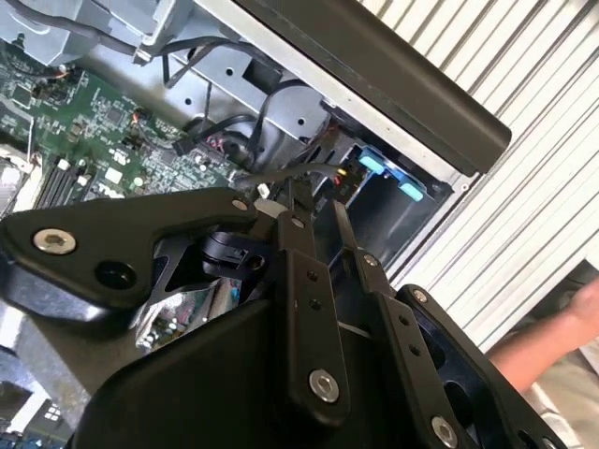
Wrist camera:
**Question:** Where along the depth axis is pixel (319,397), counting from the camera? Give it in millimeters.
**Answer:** 61 mm

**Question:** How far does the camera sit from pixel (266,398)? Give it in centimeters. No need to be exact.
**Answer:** 7 cm

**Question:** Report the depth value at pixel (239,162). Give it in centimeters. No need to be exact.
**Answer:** 37 cm

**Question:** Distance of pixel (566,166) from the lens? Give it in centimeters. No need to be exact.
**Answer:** 40 cm

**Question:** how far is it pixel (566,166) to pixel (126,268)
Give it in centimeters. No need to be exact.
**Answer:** 47 cm

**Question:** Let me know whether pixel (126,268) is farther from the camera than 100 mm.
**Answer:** no

